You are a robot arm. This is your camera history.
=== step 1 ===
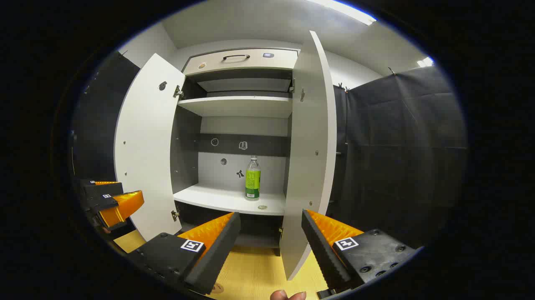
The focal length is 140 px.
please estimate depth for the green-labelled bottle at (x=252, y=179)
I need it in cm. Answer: 54.3
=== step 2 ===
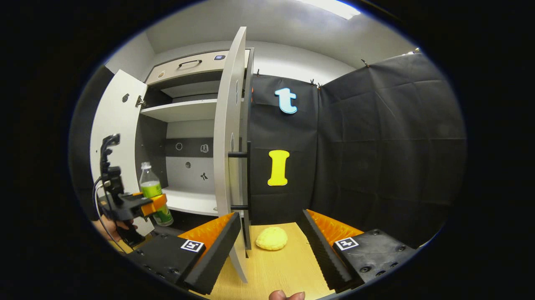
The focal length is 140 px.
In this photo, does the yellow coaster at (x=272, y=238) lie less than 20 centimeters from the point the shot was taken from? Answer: no
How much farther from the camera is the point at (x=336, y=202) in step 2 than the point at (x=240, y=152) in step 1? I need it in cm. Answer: 14.0
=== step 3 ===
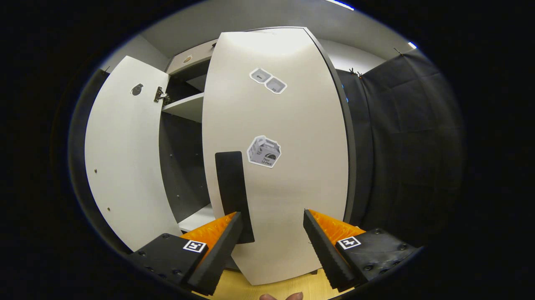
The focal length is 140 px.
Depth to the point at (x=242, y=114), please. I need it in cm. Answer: 22.0
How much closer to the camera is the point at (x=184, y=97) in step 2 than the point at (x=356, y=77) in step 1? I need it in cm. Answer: 54.3
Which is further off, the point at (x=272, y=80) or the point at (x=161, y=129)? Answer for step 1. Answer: point at (x=272, y=80)
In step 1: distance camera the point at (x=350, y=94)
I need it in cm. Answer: 101.3
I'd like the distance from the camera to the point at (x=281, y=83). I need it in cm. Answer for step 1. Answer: 56.9
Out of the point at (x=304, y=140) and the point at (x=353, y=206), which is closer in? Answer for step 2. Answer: point at (x=353, y=206)
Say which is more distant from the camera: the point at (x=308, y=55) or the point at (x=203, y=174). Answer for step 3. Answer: point at (x=203, y=174)
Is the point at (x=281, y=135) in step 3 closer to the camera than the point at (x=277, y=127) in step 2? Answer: yes
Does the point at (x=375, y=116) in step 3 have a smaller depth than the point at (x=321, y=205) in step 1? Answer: no
